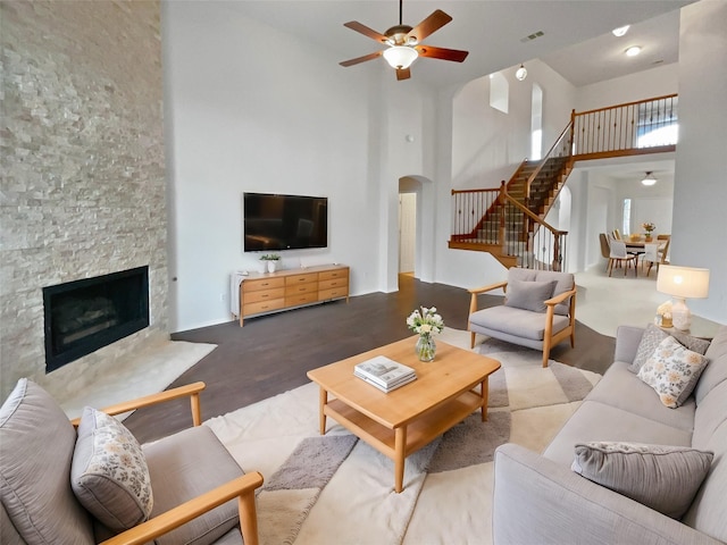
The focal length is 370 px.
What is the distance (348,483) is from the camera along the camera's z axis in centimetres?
204

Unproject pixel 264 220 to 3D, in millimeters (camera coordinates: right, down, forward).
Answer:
(-1436, -747, 5375)

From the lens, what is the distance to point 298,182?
5.80 metres

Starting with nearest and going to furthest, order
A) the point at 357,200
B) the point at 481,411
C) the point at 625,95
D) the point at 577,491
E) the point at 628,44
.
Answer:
the point at 577,491 → the point at 481,411 → the point at 357,200 → the point at 628,44 → the point at 625,95

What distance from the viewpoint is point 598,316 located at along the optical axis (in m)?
5.42

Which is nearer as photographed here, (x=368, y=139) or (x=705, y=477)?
(x=705, y=477)

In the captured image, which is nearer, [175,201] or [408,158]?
[175,201]

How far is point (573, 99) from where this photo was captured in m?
10.9

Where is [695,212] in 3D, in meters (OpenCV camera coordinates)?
(4.75, -0.85, 5.32)

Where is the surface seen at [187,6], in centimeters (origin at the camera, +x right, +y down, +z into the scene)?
(-210, -319, 446)

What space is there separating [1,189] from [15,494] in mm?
2513

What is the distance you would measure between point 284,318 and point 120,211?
2.45 metres

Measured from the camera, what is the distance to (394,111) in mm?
6957

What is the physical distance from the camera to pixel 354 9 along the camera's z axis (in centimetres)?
473

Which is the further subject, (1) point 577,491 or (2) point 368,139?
(2) point 368,139

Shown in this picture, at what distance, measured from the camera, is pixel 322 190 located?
20.2ft

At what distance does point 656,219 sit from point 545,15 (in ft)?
33.5

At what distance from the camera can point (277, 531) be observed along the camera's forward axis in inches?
67.5

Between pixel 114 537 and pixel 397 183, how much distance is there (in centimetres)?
673

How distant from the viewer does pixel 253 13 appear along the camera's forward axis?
4.94 meters

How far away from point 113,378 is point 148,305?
3.15 ft

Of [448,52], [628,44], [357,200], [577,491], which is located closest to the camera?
[577,491]

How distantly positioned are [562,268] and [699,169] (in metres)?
2.72
